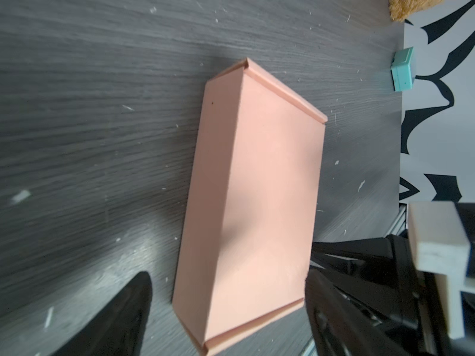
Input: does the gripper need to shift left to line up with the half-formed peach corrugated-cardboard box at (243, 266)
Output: No.
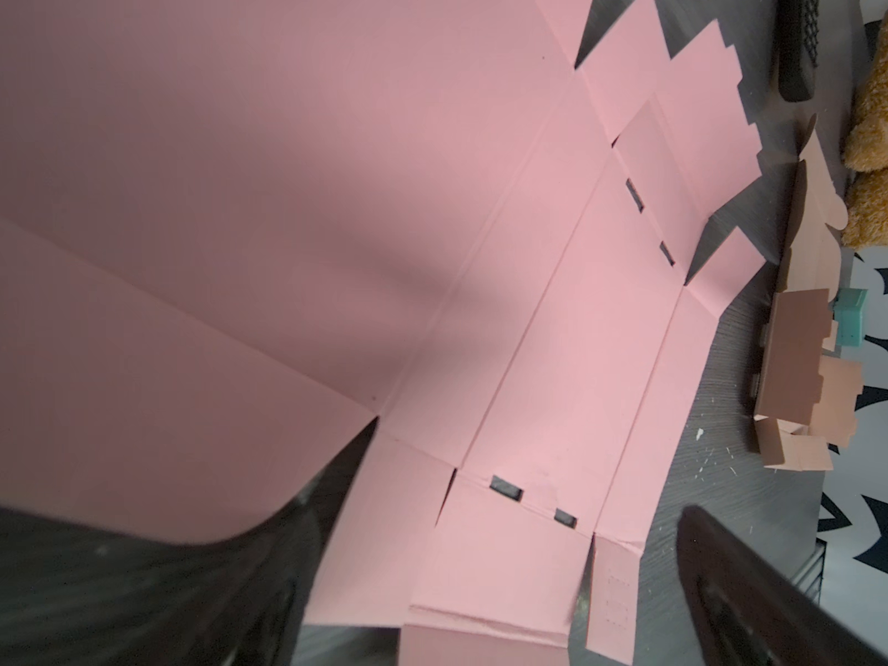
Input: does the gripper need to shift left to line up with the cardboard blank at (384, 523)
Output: Yes.
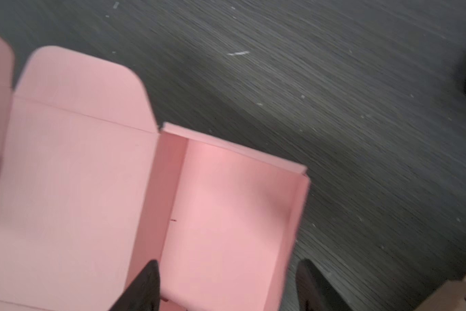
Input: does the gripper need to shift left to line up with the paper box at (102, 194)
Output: Yes.
